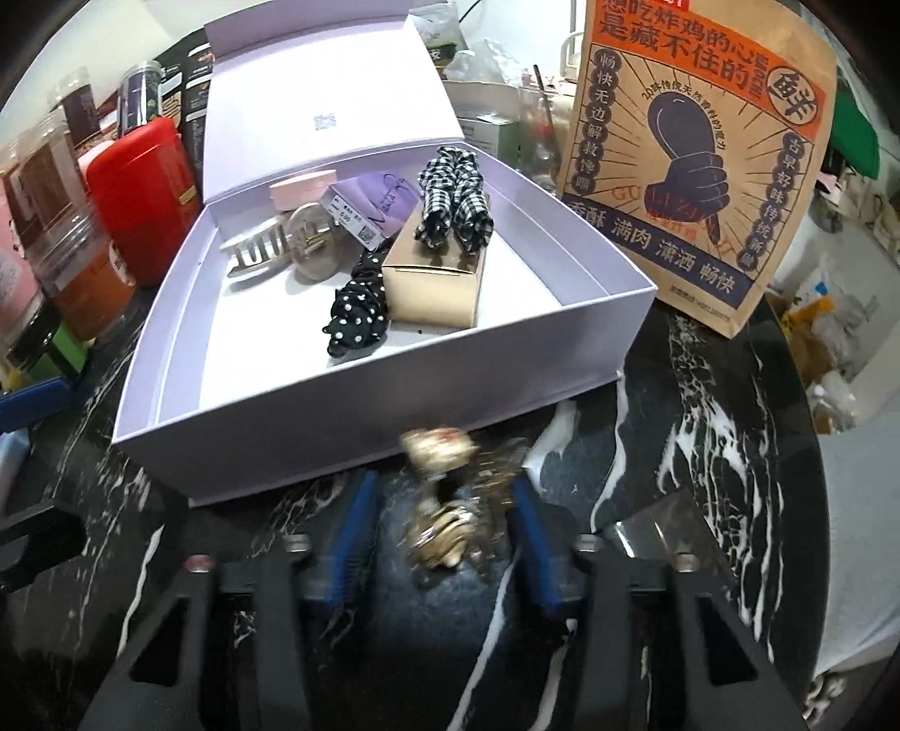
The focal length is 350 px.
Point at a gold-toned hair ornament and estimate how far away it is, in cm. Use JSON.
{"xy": [444, 506], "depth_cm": 10.3}
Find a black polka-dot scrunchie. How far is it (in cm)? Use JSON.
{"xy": [357, 307], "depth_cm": 15.8}
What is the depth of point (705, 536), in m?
0.111
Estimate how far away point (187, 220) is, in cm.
22.7
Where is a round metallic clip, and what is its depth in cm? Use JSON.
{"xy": [312, 248], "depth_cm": 20.2}
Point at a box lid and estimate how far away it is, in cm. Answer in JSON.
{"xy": [326, 102], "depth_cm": 21.3}
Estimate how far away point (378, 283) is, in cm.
17.1
